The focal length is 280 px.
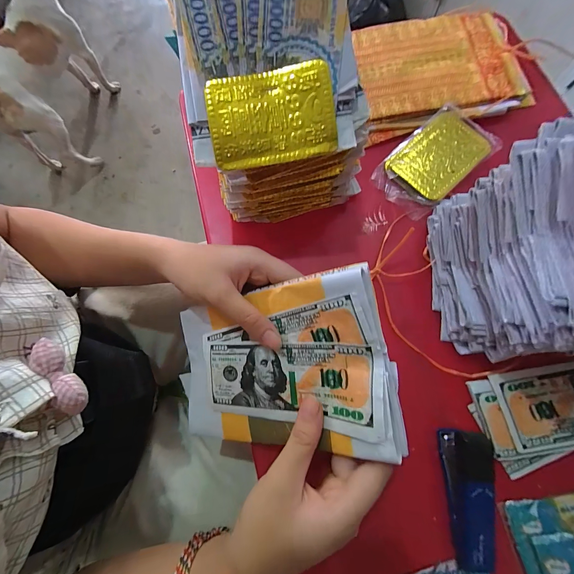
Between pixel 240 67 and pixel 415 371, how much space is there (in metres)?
0.289

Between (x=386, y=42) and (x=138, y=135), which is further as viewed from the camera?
(x=138, y=135)

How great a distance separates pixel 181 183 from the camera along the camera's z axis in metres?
0.916

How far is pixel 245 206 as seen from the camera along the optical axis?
27.6cm

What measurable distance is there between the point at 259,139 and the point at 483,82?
295mm

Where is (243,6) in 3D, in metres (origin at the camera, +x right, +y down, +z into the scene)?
(-0.032, -0.198, 0.205)

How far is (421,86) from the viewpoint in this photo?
0.337 meters

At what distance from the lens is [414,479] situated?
9.19 inches

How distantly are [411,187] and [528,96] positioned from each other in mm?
186

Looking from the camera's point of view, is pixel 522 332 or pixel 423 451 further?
pixel 423 451

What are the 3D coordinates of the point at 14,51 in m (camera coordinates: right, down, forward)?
(-0.701, -0.600, 0.711)

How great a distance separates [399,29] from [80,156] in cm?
95.3

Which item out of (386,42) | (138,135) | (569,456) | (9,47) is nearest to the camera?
(569,456)

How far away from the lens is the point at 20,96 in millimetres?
728

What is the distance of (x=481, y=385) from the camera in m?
0.252

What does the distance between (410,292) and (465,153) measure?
164 mm

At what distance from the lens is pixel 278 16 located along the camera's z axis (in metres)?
0.209

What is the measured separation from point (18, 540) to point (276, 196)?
31.3 centimetres

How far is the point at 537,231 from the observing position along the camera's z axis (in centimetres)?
19.9

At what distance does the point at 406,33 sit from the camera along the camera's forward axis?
0.355 meters

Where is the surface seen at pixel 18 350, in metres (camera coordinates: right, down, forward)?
(-0.194, 0.046, 0.193)

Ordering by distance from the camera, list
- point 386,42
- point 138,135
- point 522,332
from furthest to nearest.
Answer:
point 138,135
point 386,42
point 522,332

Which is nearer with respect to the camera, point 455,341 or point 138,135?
point 455,341
